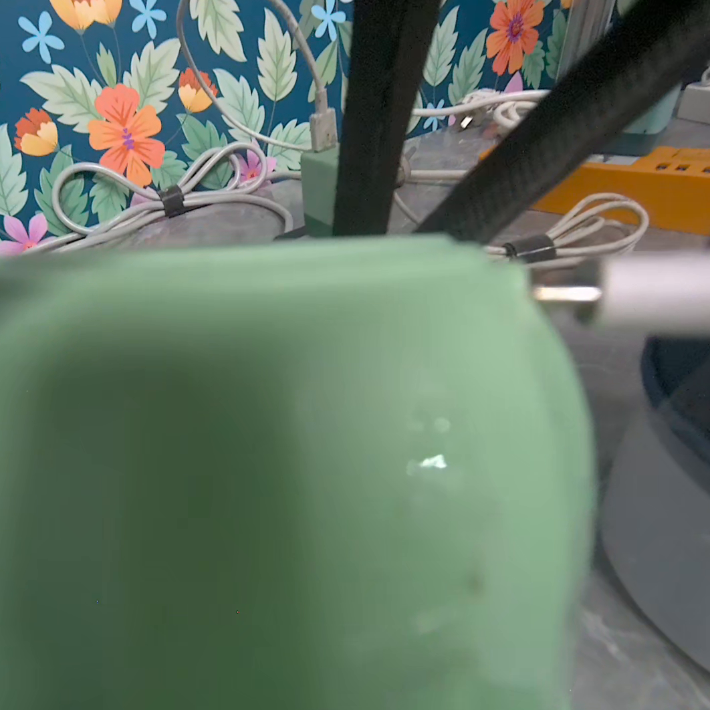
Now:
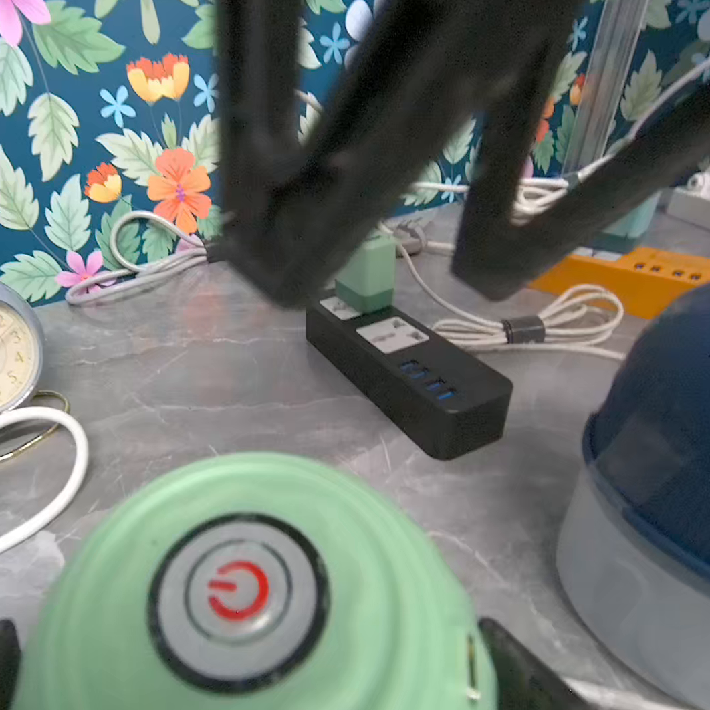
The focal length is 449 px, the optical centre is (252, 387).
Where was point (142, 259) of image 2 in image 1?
[92, 219]
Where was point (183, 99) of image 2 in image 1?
[119, 25]
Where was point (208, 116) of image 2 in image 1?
[150, 44]
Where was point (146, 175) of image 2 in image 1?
[85, 120]
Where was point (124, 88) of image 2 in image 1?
[46, 14]
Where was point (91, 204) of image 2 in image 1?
[25, 159]
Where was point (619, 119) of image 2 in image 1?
[615, 19]
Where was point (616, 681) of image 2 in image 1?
[703, 699]
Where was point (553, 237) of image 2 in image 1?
moved
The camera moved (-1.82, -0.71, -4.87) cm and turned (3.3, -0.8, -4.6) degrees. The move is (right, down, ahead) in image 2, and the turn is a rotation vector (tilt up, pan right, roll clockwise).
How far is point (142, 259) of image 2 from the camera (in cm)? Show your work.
Same point in image 1: (92, 219)
Lens distortion: small, but non-square pixels can throw off triangulation
Estimated depth ≈ 51.8 cm
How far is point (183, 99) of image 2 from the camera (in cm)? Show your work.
Same point in image 1: (119, 25)
Lens distortion: small, but non-square pixels can throw off triangulation
Estimated depth ≈ 46.0 cm
